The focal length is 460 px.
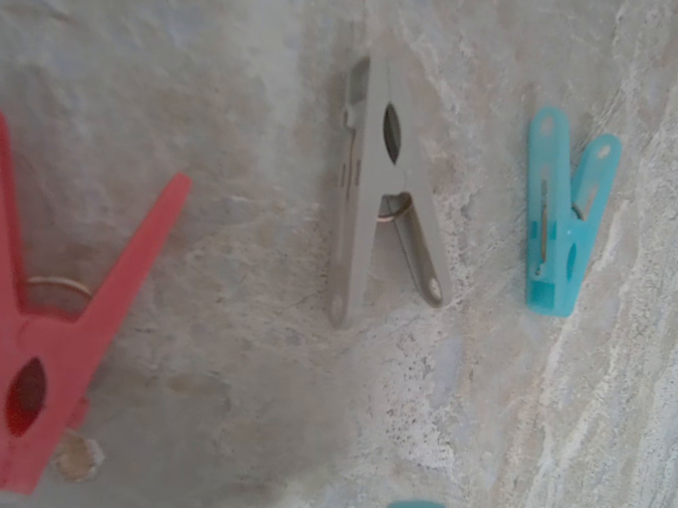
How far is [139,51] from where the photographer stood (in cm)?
9.5

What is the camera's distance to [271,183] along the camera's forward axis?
0.345 ft

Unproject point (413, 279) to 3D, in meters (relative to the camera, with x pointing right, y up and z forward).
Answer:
(0.021, -0.007, 0.121)

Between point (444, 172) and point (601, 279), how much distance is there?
0.078 meters

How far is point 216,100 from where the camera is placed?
3.93 inches

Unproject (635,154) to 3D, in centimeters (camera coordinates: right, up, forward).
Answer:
(11.0, 3.4, 15.5)

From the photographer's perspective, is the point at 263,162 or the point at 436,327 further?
the point at 436,327

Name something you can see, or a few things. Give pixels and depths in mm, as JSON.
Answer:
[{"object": "marbled table", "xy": [592, 417], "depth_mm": 156}]

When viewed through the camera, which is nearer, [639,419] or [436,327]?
[436,327]

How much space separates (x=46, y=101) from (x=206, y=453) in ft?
0.228

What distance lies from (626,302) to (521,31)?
101 millimetres

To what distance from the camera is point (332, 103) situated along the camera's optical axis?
0.109 meters

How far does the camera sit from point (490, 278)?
0.131 metres

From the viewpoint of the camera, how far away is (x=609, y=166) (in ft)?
0.434

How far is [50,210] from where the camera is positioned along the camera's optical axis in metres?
0.091

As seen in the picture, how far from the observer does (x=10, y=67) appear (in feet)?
0.288

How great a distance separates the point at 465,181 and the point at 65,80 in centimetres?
9.0
